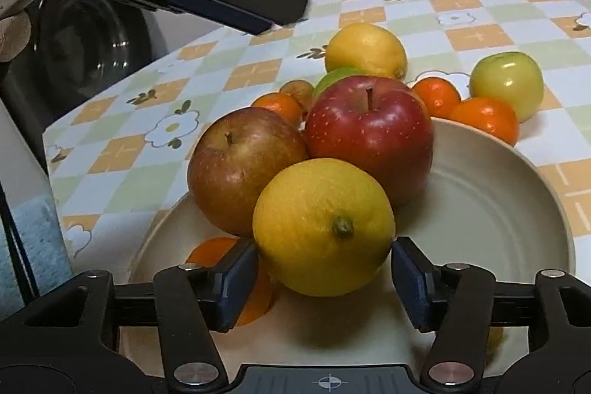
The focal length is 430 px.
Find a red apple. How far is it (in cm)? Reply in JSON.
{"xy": [372, 123], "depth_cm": 19.1}
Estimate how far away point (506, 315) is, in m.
0.088
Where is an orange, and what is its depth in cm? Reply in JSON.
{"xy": [490, 115], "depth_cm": 22.5}
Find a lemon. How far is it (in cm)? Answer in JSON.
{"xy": [323, 225], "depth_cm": 13.2}
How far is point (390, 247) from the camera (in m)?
0.143
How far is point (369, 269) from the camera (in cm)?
13.9
